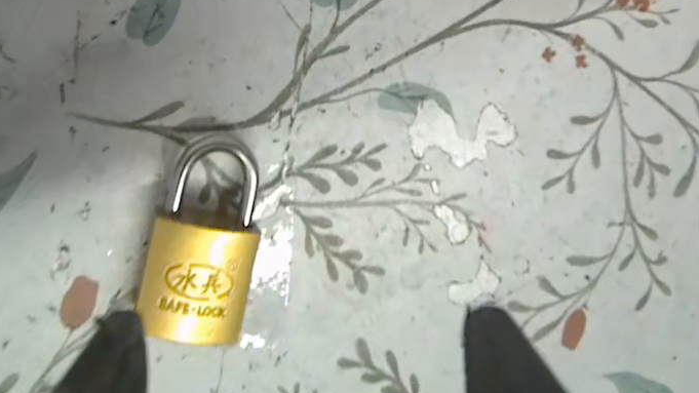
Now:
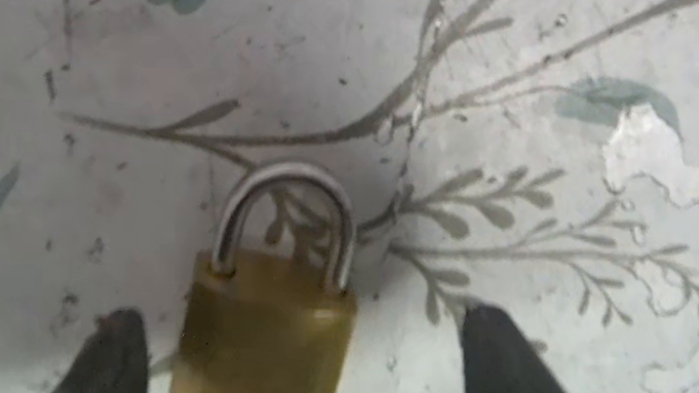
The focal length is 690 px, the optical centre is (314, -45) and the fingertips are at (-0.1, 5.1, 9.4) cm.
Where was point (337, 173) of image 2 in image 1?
[245, 150]
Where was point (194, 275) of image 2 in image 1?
[151, 226]
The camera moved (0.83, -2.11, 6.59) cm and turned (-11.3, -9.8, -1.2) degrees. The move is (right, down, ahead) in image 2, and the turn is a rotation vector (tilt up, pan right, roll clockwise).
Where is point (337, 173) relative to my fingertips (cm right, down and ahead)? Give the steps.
In image 1: (245, 150)
Lens distortion: small
Without the rotation = (245, 150) rotated by (11.3, 9.8, 1.2) degrees = (362, 8)
Shift in y = 8 - 173 = -165 px
Pixels from centre = 8 - (-45) = 53 px
Depth = (focal length × move down - pixels from centre × move ahead) / shift = (690 × (-2.11) - 53 × 6.59) / (-165) = (-1455.9 - 349.27) / (-165) = -1805.17 / (-165) = 10.9 cm
Right of the camera ≈ 0.4 cm
Down from the camera ≈ 3.3 cm
From the fingertips = (right, down, depth) - fingertips = (0.4, 3.3, 10.9) - (-0.1, 5.1, 9.4) = (0.5, -1.8, 1.5) cm
Is that point where the fingertips would close? no
